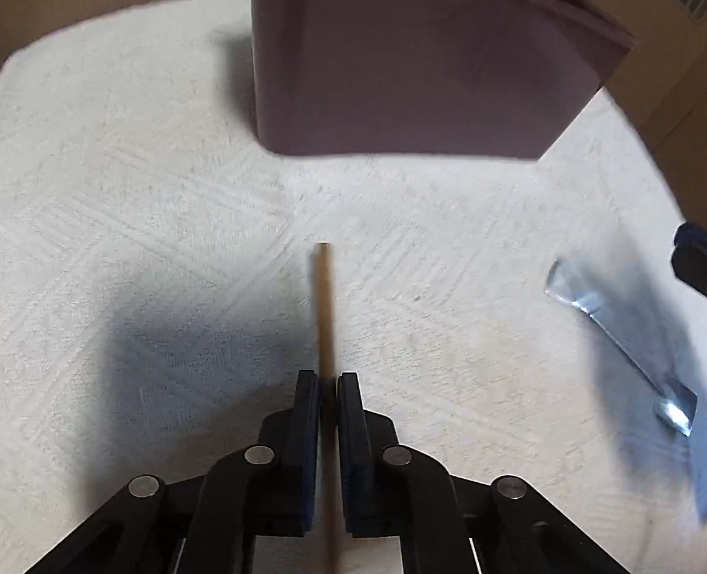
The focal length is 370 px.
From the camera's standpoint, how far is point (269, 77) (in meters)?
0.126

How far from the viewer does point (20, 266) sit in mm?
122

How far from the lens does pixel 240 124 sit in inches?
6.84

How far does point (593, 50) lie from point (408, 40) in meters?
0.094

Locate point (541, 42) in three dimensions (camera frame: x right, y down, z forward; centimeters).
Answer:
(8.1, -10.1, 11.7)

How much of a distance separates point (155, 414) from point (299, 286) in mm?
76

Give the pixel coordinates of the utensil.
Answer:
(675, 409)

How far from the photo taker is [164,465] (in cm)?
11.2

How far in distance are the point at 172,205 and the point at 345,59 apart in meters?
0.097

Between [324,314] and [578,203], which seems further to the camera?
[578,203]

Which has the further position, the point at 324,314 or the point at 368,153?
the point at 368,153

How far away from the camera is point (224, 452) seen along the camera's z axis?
0.119 meters

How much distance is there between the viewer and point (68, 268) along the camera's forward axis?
129mm

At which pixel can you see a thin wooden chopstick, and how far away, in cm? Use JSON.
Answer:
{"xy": [323, 298], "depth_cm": 14.8}

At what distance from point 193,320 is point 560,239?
0.628 ft

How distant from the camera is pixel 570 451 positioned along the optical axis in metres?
0.144

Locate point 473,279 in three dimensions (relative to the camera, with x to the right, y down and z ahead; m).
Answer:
(0.055, -0.003, 0.166)

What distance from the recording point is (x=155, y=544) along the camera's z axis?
5.0 cm

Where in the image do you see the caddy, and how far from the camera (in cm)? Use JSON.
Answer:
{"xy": [414, 73], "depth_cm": 13.1}
